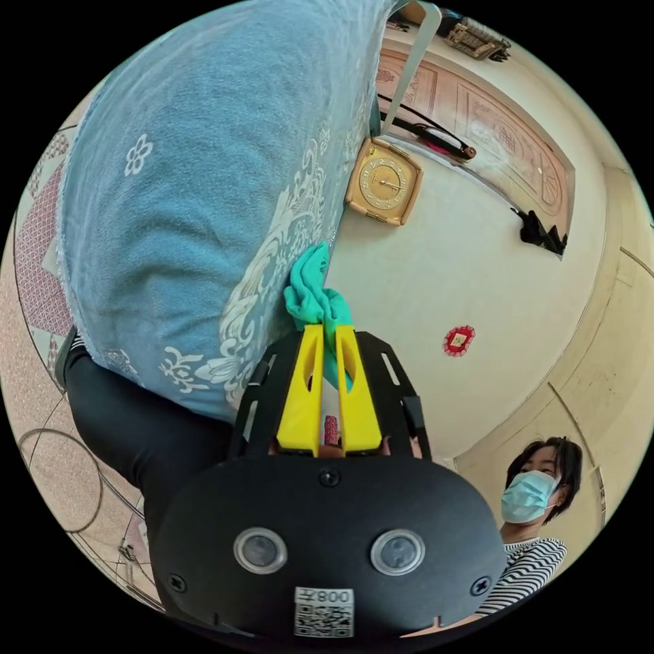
Operator: Which is nearest the camera out of the point at x=261, y=467 and the point at x=431, y=394?
A: the point at x=431, y=394
B: the point at x=261, y=467
Robot: B
Operator: Which is nearest the camera out of the point at x=477, y=266 and the point at x=212, y=257?
A: the point at x=477, y=266
B: the point at x=212, y=257
Robot: B
Operator: Which is nearest the camera out of the point at x=178, y=355 and the point at x=465, y=248?
A: the point at x=178, y=355
B: the point at x=465, y=248
Robot: A
Operator: Compute the depth of the point at x=377, y=304 in camera coordinates.
A: 5 feet
B: 12 feet
C: 8 feet
D: 3 feet
Robot: A
Operator: The point at x=377, y=304 from the point at x=178, y=355, distance?
A: 5 feet
B: 11 feet
C: 22 feet
Robot: A
Operator: How much is the distance from the point at x=212, y=257 to the point at x=431, y=394?
A: 4 feet
B: 8 feet
Robot: B
